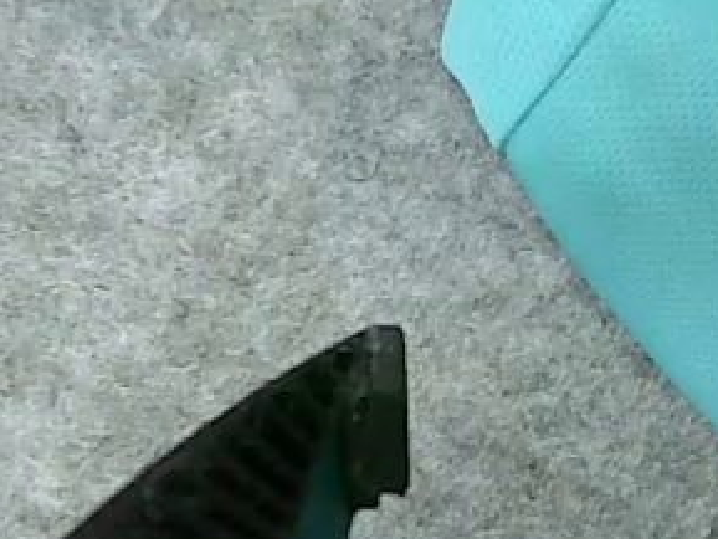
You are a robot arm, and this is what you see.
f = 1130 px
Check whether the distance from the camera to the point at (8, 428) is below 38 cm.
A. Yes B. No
A.
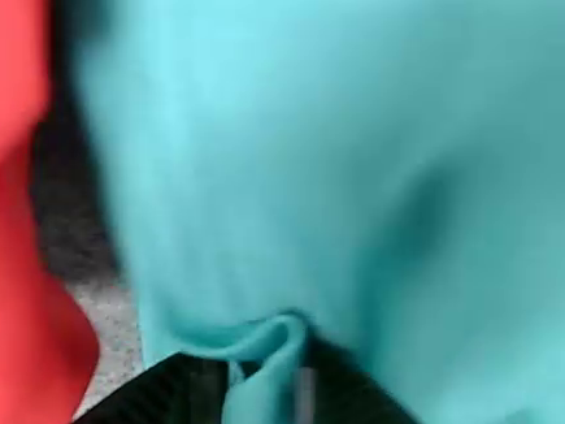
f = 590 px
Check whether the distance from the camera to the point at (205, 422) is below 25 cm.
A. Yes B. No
A.
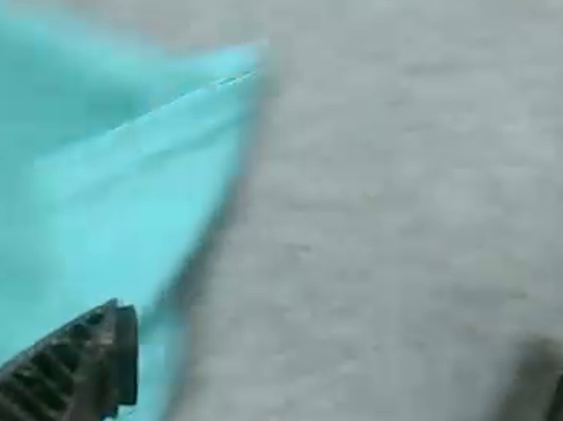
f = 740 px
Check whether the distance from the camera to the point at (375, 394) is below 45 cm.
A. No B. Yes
B.
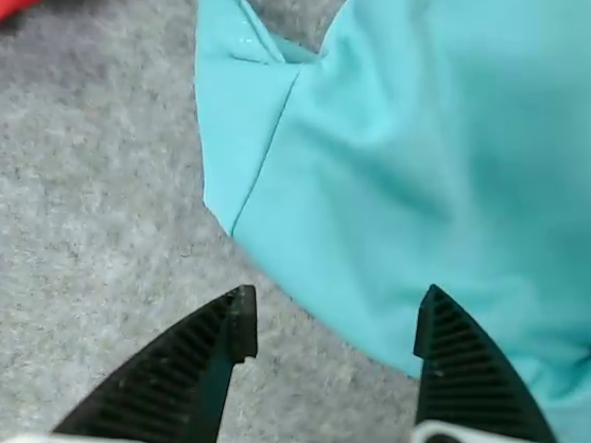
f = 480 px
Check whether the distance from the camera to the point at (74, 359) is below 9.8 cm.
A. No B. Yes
A.
